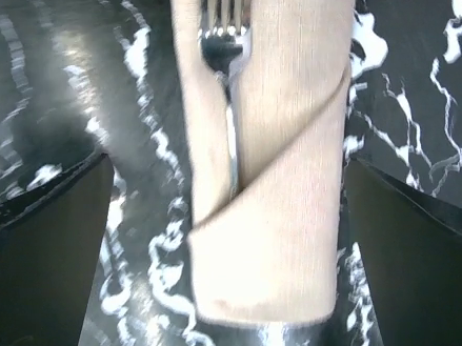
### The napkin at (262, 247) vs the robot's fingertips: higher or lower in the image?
Lower

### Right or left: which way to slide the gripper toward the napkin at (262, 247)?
Right

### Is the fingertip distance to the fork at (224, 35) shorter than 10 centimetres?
Yep

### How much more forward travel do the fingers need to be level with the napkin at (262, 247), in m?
0.017 metres

